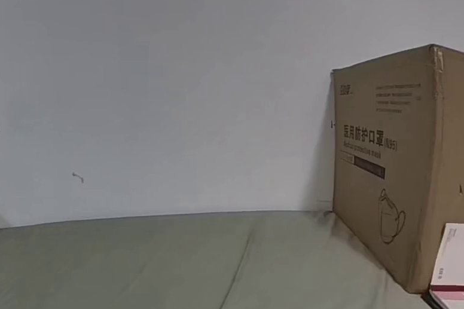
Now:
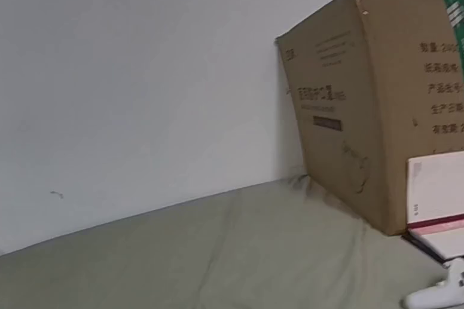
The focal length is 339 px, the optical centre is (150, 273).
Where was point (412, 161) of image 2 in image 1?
[449, 225]
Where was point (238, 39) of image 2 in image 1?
[295, 62]
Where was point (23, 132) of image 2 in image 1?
[58, 108]
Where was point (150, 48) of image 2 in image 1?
[206, 51]
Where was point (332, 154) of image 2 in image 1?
[366, 199]
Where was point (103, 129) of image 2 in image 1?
[141, 122]
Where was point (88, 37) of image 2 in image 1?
[146, 26]
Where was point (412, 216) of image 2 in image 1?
[436, 278]
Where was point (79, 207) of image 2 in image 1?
[99, 195]
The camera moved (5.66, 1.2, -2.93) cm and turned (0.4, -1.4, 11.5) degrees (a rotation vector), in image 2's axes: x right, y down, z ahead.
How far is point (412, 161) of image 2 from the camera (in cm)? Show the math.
Match in image 1: (449, 225)
Lens distortion: too large to triangulate
Depth ≈ 50.8 cm
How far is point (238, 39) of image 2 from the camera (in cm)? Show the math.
Match in image 1: (295, 62)
Lens distortion: too large to triangulate
Depth ≈ 92.8 cm
